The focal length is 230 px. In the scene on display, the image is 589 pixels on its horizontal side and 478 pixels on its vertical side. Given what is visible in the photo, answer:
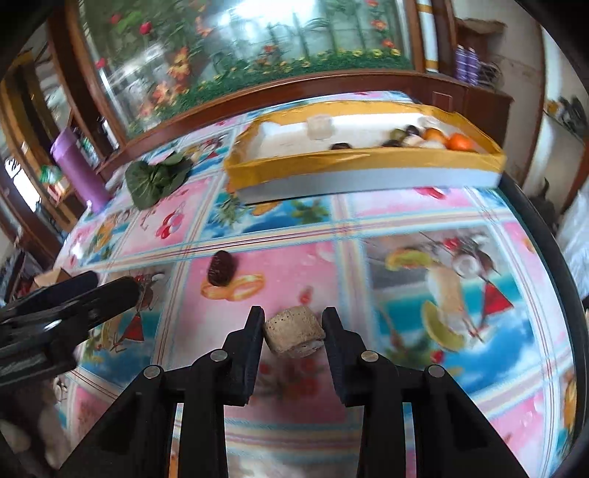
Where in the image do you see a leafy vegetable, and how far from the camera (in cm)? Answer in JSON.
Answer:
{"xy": [155, 178], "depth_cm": 28.7}

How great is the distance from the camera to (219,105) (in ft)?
3.06

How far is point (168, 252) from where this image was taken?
0.693 feet

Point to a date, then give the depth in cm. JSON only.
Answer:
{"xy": [221, 271], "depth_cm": 16.0}

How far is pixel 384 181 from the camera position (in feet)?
0.61

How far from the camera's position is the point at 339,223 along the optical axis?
0.18 metres

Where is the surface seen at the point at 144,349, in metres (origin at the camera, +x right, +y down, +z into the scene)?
(-0.121, 0.079, 0.146)

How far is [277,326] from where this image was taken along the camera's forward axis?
0.11m

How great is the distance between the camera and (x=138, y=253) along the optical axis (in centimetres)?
22.5

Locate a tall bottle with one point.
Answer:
(79, 169)

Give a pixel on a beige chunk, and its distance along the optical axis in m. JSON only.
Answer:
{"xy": [295, 333], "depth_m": 0.104}

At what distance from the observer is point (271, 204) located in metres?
0.22

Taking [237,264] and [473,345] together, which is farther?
[237,264]

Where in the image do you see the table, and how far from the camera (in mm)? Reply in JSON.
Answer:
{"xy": [423, 220], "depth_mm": 164}

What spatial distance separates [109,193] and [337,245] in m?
0.54

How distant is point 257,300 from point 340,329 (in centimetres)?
7.3

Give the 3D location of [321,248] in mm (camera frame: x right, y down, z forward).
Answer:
(23, -4, 170)

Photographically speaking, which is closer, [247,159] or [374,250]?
[374,250]

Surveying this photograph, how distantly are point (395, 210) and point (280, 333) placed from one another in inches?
5.56

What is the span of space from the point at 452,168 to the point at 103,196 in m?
0.62

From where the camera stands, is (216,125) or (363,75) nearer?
(216,125)

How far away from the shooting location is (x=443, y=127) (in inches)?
9.25

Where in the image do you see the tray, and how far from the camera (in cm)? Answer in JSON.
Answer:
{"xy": [360, 165], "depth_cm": 17.2}
